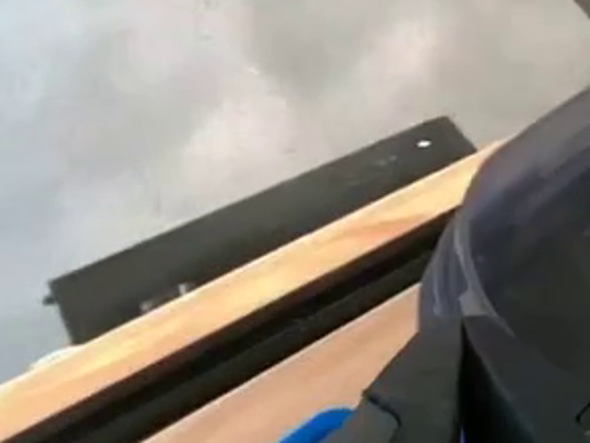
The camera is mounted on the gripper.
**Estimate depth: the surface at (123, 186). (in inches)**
49.3 inches

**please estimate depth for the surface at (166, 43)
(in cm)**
138.0 centimeters

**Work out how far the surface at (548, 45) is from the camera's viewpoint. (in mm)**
1342 millimeters

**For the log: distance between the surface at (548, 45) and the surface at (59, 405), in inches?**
52.8 inches

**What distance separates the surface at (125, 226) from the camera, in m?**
1.220 meters

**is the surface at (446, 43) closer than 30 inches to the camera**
nope

